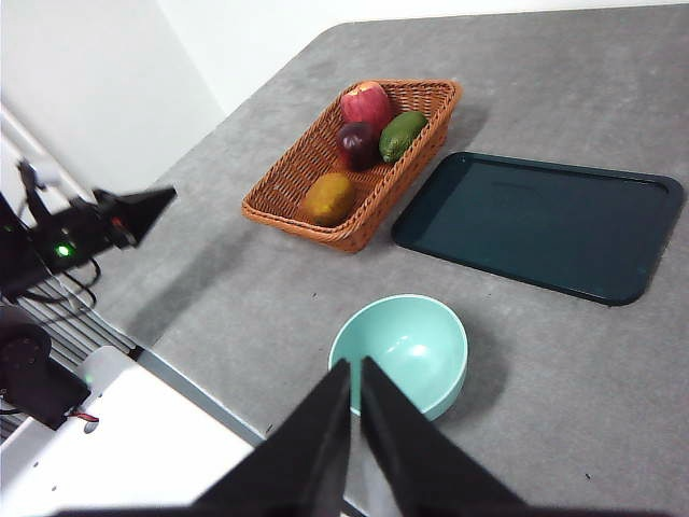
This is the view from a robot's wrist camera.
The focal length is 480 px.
the surface at (142, 408) distance to camera ... 538 millimetres
real distance the plate at pixel (538, 221) to the bowl at pixel (401, 349) ... 203 millimetres
est. distance the surface at (444, 89) to the surface at (142, 408) ... 534 millimetres
lens-to-bowl at pixel (401, 349) distance ... 462 millimetres
shallower of the plate at pixel (538, 221) and the surface at (211, 49) ... the plate at pixel (538, 221)
